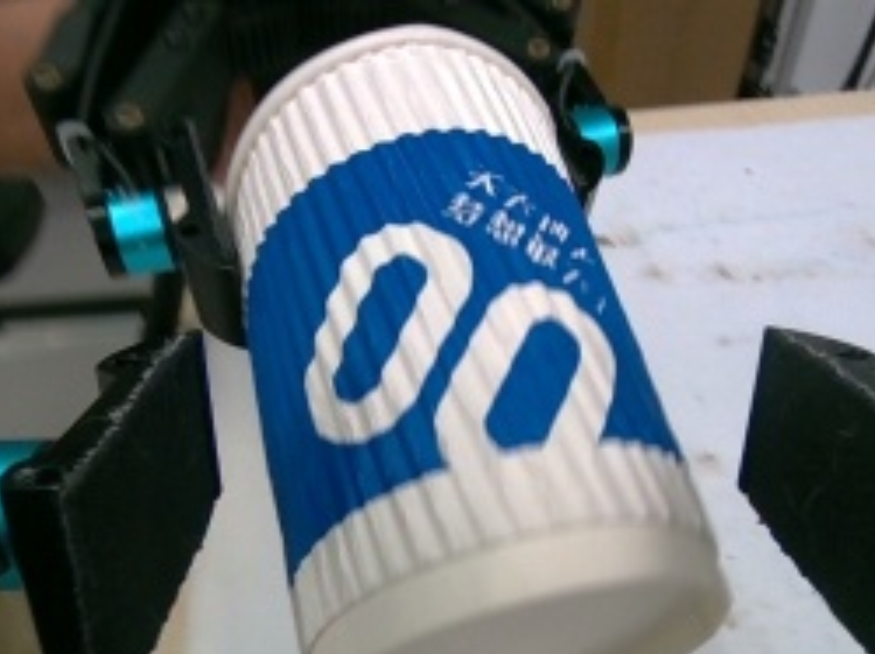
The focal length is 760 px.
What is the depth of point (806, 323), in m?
0.381
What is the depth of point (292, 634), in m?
0.260
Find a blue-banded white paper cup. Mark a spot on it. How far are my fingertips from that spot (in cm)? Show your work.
Where the fingertips would meet: at (480, 462), depth ≈ 11.2 cm
Blue-banded white paper cup: at (505, 561), depth ≈ 8.4 cm
Ahead = object depth - fingertip depth = 8.4 - 11.2 = -2.8 cm
Right of the fingertips ≈ 0.0 cm
Down from the fingertips ≈ 0.9 cm
Total distance = √(ahead² + right² + down²) = √((-2.8)² + 0.0² + 0.9²) = 2.9 cm
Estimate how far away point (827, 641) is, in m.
0.251
